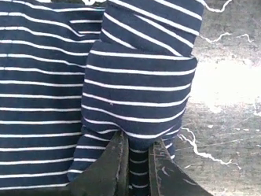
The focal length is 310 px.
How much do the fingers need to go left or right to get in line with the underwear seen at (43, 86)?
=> 4.8 cm left
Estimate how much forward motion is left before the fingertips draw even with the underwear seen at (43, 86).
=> 2.1 cm
